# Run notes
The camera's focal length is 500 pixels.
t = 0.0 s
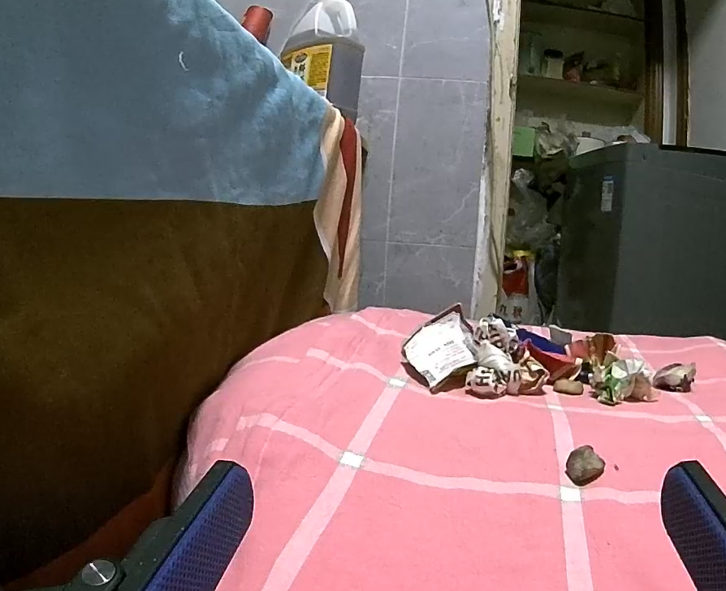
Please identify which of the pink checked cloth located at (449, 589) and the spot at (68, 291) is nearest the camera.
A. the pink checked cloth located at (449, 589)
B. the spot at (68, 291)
A. the pink checked cloth located at (449, 589)
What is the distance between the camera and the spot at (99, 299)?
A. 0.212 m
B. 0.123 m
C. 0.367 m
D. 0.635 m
A. 0.212 m
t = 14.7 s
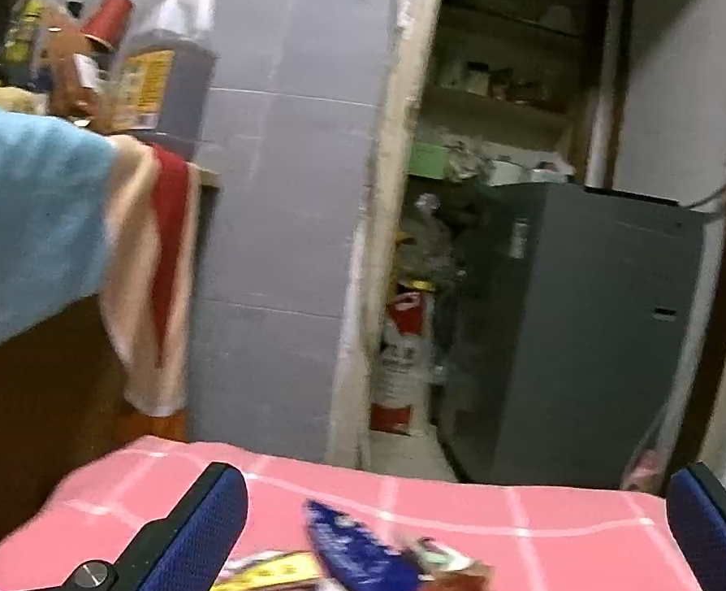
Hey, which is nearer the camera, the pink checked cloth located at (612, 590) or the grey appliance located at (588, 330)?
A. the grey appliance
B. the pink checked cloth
B. the pink checked cloth
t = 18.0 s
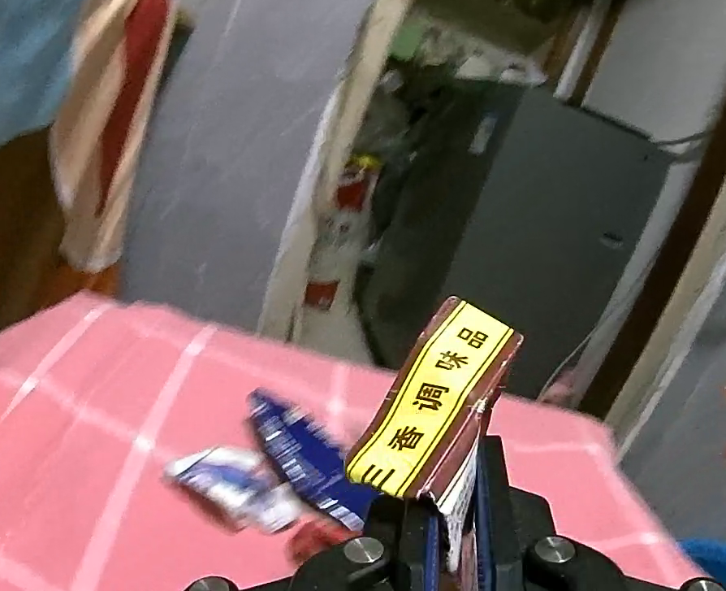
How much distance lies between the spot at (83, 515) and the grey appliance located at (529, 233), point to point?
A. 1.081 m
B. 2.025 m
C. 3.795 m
A. 1.081 m
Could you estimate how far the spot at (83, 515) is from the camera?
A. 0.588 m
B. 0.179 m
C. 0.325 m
B. 0.179 m
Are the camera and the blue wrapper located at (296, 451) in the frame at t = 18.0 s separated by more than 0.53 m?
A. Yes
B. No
B. No
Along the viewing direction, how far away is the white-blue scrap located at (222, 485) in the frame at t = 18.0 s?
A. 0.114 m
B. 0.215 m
B. 0.215 m
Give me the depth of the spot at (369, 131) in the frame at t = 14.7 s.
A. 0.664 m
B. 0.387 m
A. 0.664 m
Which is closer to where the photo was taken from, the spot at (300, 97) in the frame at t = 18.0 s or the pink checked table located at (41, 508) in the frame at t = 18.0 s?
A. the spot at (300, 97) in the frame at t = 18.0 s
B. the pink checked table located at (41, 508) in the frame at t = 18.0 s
B. the pink checked table located at (41, 508) in the frame at t = 18.0 s
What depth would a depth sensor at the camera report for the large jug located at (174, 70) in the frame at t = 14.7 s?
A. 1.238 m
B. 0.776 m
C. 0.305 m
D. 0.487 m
D. 0.487 m
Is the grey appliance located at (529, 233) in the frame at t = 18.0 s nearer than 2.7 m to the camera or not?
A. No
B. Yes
B. Yes
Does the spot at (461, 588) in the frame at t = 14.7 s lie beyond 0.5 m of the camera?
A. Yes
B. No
B. No
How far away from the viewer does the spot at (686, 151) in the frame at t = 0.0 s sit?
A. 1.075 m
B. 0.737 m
A. 1.075 m
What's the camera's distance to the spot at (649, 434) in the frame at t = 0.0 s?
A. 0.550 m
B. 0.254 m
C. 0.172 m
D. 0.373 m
B. 0.254 m
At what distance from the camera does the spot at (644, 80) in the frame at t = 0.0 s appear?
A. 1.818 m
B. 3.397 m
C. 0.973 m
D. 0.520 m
A. 1.818 m
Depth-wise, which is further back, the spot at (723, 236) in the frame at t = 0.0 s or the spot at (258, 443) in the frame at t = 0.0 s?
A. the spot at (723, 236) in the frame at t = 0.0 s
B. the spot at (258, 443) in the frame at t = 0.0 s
A. the spot at (723, 236) in the frame at t = 0.0 s
